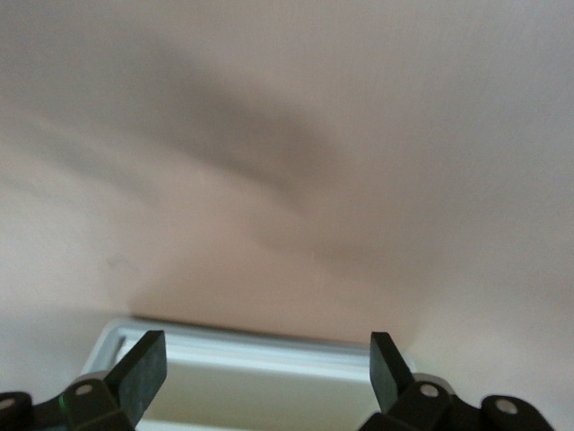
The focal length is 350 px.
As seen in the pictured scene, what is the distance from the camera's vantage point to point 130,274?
28.3cm

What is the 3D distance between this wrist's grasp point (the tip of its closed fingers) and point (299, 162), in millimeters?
101

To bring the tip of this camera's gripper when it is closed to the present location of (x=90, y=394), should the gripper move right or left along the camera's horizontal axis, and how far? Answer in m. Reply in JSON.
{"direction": "left", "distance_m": 0.048}

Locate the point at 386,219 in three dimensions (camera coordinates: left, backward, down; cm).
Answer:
(-6.1, -22.0, 0.0)

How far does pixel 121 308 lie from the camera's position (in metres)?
0.320

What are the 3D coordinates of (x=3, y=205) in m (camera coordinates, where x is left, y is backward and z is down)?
(0.200, -0.241, -0.010)

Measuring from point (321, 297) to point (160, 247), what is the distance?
0.431 ft

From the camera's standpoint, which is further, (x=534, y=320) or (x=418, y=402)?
(x=534, y=320)

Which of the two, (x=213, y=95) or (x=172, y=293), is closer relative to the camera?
(x=213, y=95)

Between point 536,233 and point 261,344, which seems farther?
point 261,344

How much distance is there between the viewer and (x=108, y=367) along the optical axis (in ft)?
0.949

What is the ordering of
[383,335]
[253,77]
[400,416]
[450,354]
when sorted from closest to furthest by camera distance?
1. [400,416]
2. [383,335]
3. [253,77]
4. [450,354]

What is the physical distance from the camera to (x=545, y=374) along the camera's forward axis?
1.105 ft

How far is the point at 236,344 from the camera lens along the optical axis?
1.020 ft

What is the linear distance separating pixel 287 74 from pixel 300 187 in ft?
0.219

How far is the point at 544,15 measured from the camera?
0.456ft

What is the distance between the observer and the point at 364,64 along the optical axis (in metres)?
0.158

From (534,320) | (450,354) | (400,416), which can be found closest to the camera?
(400,416)

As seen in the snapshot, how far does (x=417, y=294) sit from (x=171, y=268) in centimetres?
19.3

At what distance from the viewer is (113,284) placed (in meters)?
0.295

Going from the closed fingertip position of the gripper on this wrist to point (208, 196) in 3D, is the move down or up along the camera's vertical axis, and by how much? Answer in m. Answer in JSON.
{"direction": "up", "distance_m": 0.077}

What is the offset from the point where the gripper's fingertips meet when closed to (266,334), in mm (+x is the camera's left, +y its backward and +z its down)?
(11, -165, 47)

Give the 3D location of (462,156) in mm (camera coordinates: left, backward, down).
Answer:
(-92, -185, -33)

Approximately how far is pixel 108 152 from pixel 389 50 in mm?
163

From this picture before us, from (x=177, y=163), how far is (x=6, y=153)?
10.6 cm

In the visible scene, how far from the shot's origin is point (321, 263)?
0.834 feet

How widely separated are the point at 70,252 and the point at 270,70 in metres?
0.218
